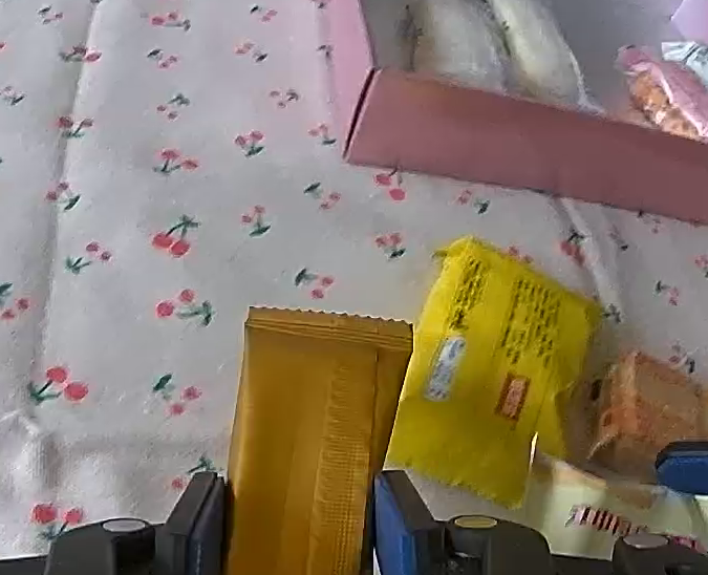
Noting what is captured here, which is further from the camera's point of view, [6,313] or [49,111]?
[49,111]

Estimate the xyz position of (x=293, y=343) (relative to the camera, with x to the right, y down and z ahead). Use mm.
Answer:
(-14, 13, 179)

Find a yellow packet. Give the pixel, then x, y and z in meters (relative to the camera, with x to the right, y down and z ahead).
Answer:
(498, 362), at (0.043, 0.022, 0.230)

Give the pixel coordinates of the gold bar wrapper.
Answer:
[317, 488]

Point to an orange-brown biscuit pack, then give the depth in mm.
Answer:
(645, 404), 233 mm

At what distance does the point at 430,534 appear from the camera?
0.11 meters

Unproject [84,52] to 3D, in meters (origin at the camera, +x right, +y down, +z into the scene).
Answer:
(-0.112, -0.100, 0.306)

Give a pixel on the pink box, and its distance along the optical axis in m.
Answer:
(598, 163), 0.305 m

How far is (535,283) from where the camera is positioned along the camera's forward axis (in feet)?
0.84

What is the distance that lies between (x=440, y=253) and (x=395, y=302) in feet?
0.08

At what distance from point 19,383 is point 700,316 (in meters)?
0.26

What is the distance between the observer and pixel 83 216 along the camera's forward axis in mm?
254

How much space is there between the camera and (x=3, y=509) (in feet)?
0.61

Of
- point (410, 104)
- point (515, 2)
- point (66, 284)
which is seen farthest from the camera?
point (515, 2)

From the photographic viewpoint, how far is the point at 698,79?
14.64 inches

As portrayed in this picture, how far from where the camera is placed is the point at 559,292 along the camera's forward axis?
0.849 ft

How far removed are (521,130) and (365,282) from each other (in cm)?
8.6

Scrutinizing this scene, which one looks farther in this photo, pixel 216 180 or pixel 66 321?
pixel 216 180

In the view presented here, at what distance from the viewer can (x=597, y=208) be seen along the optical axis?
1.062 ft

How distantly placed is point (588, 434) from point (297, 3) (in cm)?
24.1

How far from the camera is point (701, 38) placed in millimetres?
443
